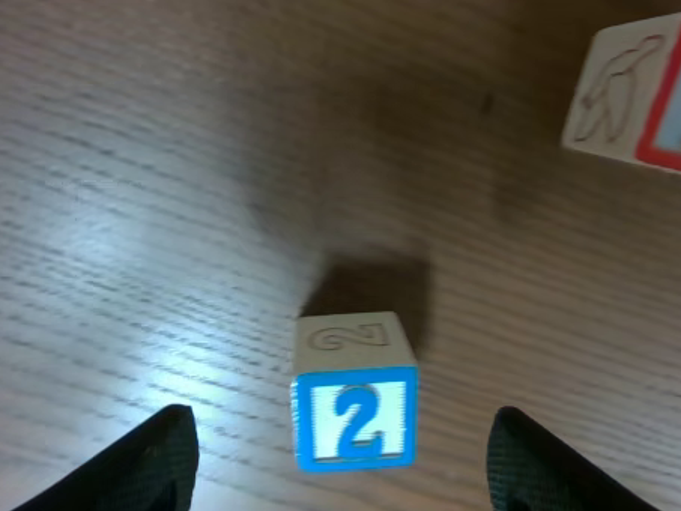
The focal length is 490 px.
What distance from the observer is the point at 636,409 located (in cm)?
15.9

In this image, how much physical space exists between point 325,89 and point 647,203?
9.5 centimetres

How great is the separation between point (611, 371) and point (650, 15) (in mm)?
102

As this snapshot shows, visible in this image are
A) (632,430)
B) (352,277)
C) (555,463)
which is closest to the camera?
(555,463)

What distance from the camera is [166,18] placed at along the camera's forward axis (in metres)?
0.11

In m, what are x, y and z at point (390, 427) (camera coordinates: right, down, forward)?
(0.012, 0.041, 0.117)

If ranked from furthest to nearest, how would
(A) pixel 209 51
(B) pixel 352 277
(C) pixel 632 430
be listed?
(C) pixel 632 430 > (B) pixel 352 277 > (A) pixel 209 51

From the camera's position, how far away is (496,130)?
12.7 cm

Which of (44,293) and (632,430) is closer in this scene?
(44,293)

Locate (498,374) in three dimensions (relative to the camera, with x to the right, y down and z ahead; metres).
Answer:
(0.049, 0.037, 0.151)

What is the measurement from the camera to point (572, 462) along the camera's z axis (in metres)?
0.07

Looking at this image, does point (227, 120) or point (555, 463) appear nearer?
point (555, 463)

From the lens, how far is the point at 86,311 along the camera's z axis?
0.14 meters

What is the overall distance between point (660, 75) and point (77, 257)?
143 mm

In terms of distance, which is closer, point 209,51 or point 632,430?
point 209,51

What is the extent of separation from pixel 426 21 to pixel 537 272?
0.246ft

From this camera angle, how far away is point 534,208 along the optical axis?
5.30 inches

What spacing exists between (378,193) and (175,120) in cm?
5.5

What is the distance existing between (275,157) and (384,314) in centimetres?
5.3

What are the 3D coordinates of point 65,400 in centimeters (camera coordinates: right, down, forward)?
(-8.2, 4.3, 14.4)

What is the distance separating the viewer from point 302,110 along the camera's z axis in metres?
0.12

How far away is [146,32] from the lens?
11.4 centimetres

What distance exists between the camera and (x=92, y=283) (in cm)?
13.3
